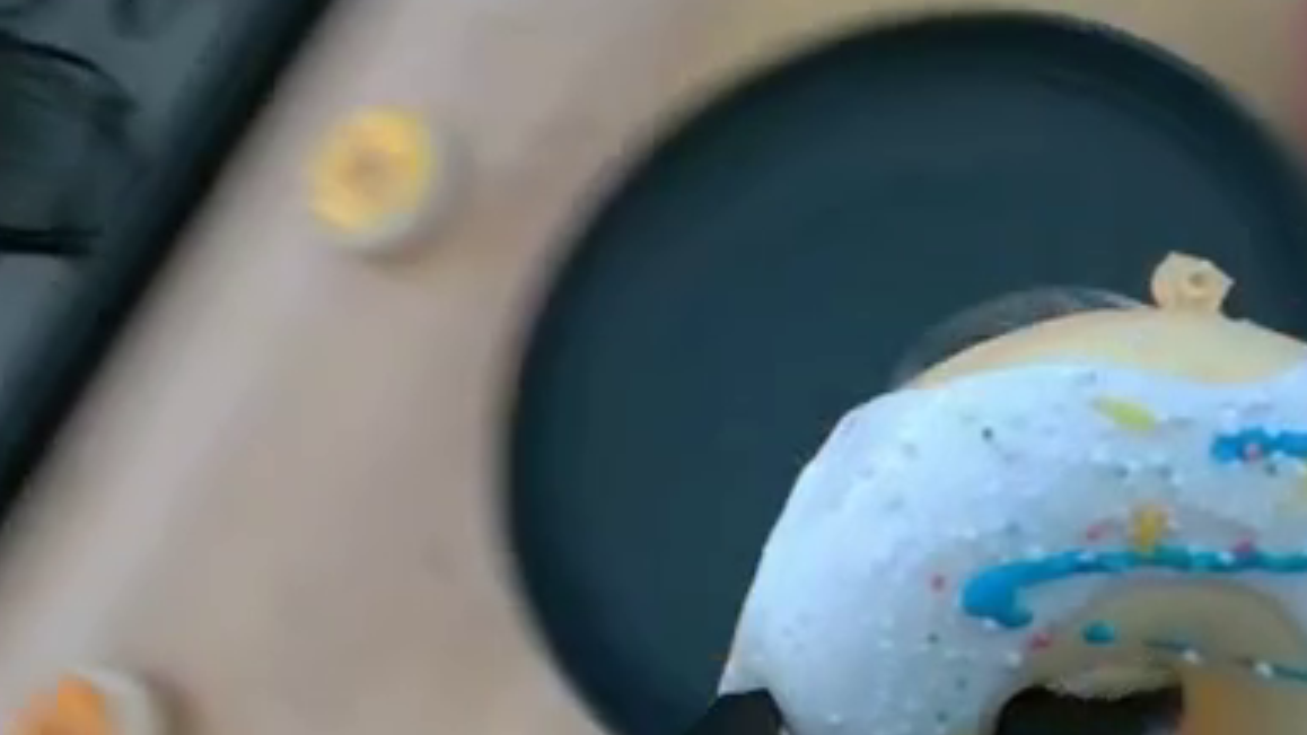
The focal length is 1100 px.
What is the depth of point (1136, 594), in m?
0.096
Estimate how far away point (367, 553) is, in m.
0.317
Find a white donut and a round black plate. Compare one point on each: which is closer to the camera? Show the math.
White donut: pixel (1156, 496), depth ≈ 9.3 cm
Round black plate: pixel (970, 157), depth ≈ 27.0 cm
Compare the depths: 9.3 < 27.0
Answer: white donut
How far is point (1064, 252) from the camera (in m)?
0.257
